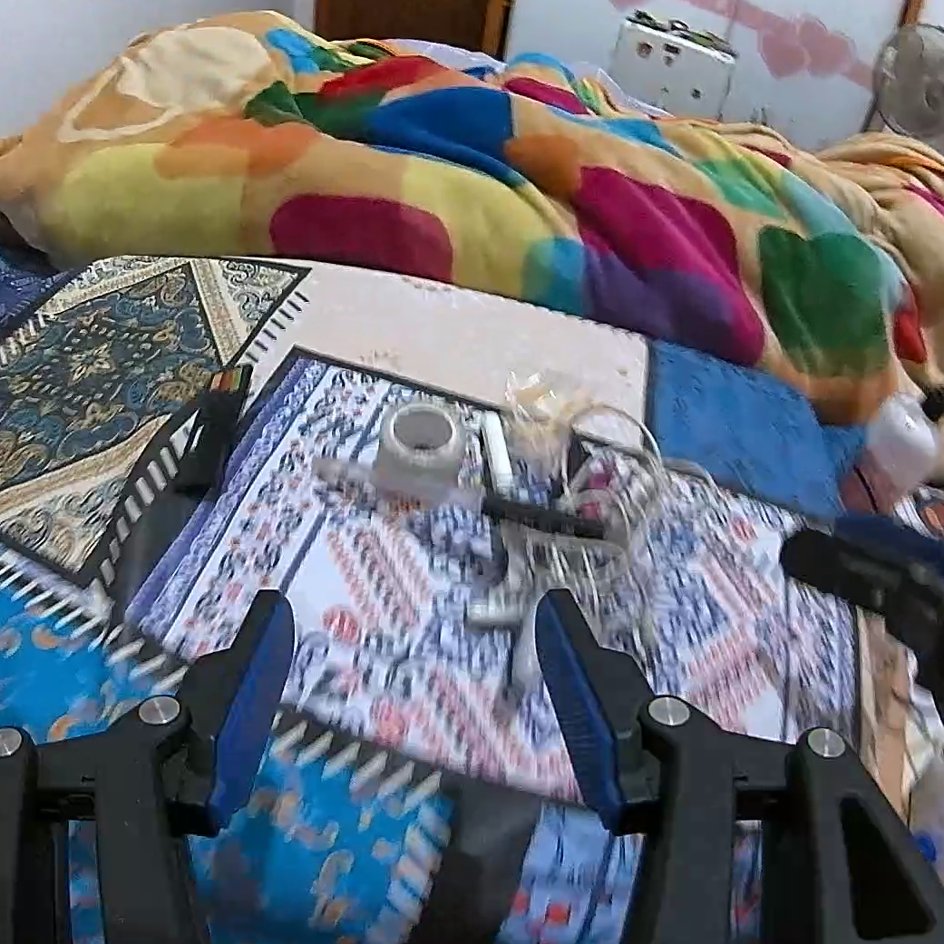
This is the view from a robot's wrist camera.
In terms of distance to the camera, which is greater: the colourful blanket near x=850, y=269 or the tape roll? The colourful blanket.
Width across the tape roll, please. 3.6 centimetres.
